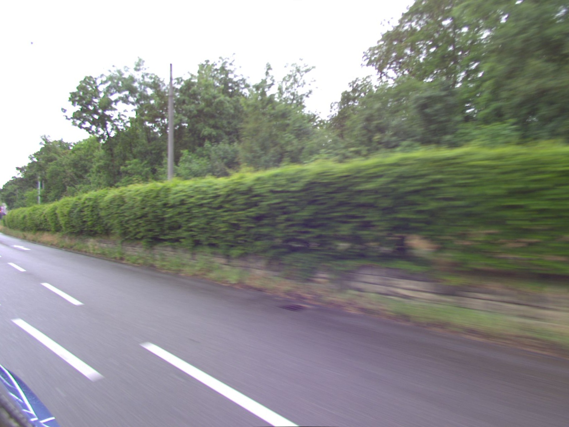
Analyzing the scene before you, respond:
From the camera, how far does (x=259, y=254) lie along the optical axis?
8.52 meters

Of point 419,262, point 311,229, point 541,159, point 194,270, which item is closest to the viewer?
point 541,159

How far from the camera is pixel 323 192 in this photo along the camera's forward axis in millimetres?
6561

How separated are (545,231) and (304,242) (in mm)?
4207

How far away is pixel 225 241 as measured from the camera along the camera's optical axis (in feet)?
30.4

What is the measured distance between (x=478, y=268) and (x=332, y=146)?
47.1 ft

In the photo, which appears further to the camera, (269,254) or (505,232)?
(269,254)

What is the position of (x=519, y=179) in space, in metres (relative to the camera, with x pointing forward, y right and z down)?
(4.47, 3.04, -0.43)

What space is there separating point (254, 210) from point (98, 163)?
4242cm

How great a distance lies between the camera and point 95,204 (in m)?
16.5

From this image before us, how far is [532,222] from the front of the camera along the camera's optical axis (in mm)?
4468

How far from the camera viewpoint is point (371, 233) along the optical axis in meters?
6.10

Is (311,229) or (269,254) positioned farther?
(269,254)

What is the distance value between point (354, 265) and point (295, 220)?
5.13 ft

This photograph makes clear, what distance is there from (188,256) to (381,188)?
697 centimetres

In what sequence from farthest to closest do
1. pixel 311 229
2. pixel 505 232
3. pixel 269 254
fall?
pixel 269 254
pixel 311 229
pixel 505 232

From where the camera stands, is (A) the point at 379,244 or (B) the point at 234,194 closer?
(A) the point at 379,244

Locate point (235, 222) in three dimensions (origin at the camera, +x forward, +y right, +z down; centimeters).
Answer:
(887, -120, 22)

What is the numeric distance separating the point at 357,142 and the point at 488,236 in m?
11.6

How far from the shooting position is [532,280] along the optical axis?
4792 millimetres

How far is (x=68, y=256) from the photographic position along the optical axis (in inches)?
665

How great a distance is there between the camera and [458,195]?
4.94 m

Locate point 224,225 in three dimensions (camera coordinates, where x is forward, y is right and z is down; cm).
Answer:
(912, -151, 29)
